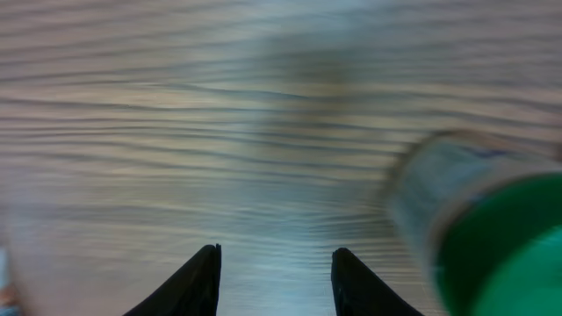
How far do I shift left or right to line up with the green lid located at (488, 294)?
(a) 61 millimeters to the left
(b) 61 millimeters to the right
b
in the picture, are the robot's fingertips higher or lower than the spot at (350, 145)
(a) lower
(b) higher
a
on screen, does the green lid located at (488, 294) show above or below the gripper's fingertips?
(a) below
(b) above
a
